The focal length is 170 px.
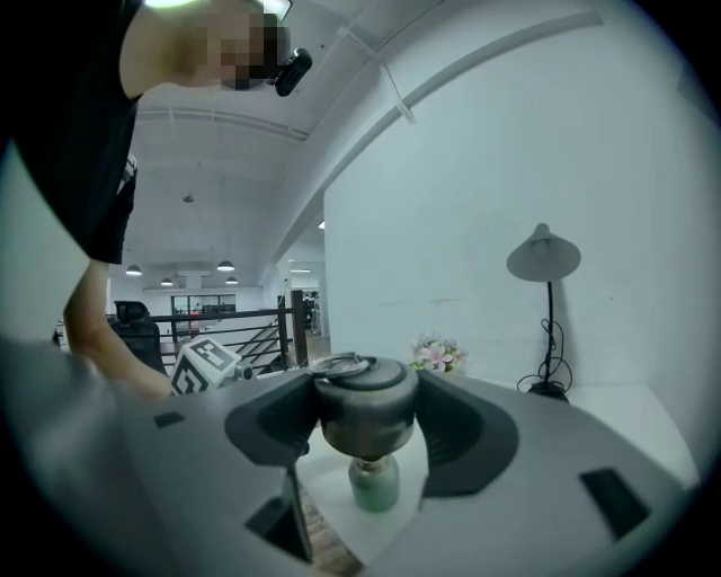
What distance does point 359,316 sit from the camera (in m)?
1.08

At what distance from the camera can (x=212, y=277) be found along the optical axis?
15.109 feet

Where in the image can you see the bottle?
(374, 486)

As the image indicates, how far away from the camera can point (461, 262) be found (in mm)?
580

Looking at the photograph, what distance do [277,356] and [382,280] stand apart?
2.62 meters

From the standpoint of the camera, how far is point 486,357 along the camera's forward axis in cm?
49.5

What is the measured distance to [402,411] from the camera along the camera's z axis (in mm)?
77

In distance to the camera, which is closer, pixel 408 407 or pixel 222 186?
pixel 408 407

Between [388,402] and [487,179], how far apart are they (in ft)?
2.41

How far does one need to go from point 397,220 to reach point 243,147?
299.7 centimetres

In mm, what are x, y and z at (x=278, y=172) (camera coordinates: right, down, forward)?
(-1680, -2194, 2705)

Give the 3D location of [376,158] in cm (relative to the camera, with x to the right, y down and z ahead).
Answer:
(7.0, -81.9, 93.1)

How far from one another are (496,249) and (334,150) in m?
1.52

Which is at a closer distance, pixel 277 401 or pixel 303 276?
pixel 277 401

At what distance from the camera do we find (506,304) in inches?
17.92

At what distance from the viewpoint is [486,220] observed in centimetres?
49.9

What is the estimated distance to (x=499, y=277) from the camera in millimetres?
473

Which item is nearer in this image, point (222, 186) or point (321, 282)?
point (222, 186)

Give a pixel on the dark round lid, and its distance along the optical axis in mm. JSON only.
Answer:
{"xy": [363, 406], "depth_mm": 74}
